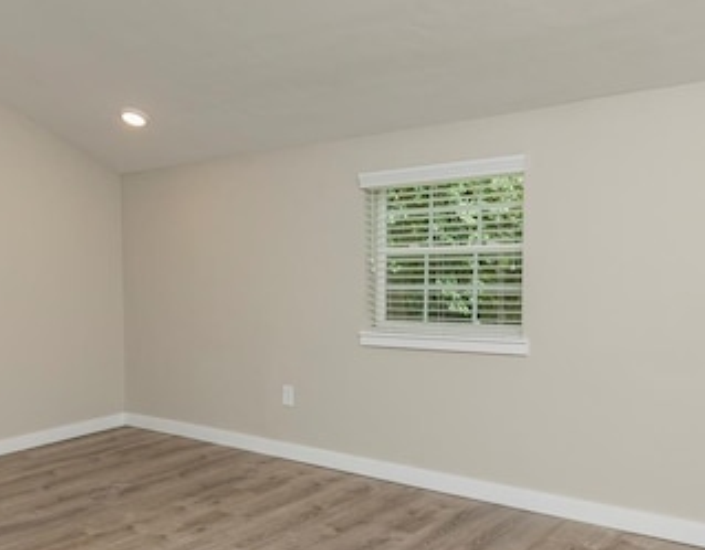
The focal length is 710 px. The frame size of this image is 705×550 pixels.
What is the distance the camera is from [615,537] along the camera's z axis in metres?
3.55

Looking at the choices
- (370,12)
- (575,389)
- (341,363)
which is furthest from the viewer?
(341,363)

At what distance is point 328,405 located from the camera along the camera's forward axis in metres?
4.54

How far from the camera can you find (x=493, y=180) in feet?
13.4

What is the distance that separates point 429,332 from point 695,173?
1506 millimetres

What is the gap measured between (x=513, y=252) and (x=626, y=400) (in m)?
0.90

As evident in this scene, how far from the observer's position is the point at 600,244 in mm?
3719

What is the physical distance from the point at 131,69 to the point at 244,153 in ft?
3.76

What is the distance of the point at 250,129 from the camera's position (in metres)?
4.44

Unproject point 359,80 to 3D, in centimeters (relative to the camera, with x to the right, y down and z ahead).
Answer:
(1, -100, 375)

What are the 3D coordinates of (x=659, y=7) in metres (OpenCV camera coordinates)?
(1.13, -1.02, 3.01)

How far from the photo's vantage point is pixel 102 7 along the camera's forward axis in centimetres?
325

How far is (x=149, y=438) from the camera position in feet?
16.7

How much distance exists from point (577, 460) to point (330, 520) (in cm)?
124

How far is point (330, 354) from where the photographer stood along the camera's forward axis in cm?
452

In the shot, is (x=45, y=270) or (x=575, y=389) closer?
(x=575, y=389)

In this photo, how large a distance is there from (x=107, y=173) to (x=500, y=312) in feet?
10.3

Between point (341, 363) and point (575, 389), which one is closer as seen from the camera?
point (575, 389)

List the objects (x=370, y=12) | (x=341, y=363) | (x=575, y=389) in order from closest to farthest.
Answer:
(x=370, y=12)
(x=575, y=389)
(x=341, y=363)

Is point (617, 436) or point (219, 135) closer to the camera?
point (617, 436)

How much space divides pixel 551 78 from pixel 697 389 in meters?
1.54

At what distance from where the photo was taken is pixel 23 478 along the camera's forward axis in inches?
157

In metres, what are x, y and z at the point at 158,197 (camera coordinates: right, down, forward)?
(-1.48, -0.59, 5.25)
